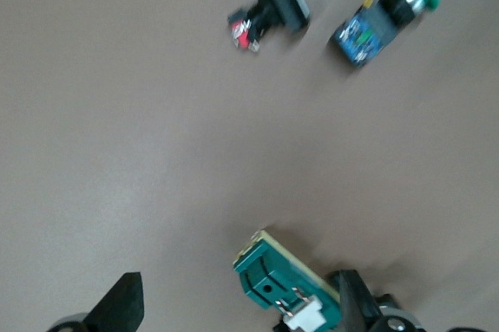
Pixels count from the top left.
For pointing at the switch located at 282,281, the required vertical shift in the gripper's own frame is down.
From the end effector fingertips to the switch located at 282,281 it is 16 cm.
